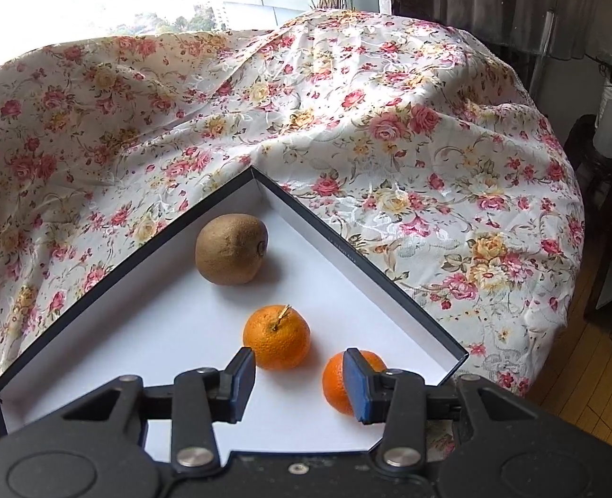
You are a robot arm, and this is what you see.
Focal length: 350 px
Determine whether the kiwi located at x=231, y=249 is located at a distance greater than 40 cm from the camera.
no
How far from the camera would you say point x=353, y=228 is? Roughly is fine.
28 cm
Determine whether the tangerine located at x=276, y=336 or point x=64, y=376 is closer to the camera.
the tangerine located at x=276, y=336
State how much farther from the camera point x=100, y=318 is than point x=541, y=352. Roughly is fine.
4 cm
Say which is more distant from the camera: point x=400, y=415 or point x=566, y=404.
point x=566, y=404
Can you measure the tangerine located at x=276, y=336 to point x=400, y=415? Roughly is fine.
14 cm
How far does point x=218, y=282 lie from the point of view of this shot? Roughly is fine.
25 cm
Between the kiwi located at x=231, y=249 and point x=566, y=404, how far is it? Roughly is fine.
68 cm
